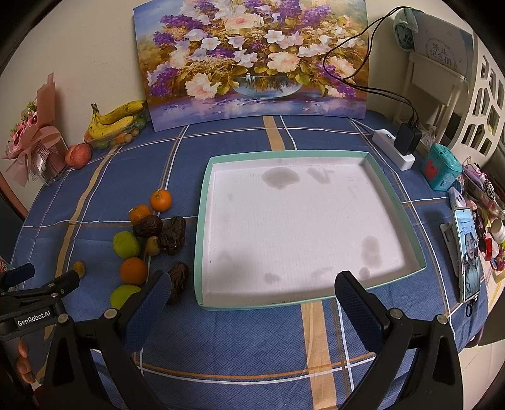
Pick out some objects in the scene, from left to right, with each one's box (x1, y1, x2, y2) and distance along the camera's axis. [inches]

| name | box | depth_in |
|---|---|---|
| yellow banana | [88, 104, 134, 139] | 15.0 |
| yellow banana | [98, 100, 146, 125] | 15.1 |
| green fruit | [110, 284, 141, 310] | 6.9 |
| green fruit | [113, 231, 140, 260] | 8.5 |
| orange fruit | [120, 257, 148, 286] | 7.8 |
| orange fruit | [129, 204, 151, 225] | 9.8 |
| dark brown dried date | [133, 215, 163, 238] | 9.3 |
| green fruit | [134, 117, 146, 130] | 17.1 |
| orange fruit | [150, 189, 172, 212] | 10.4 |
| dark brown dried date | [158, 216, 186, 255] | 8.7 |
| dark brown dried date | [167, 262, 189, 305] | 8.1 |
| white shallow box lid | [194, 151, 426, 309] | 9.9 |
| white power strip | [372, 129, 415, 171] | 13.4 |

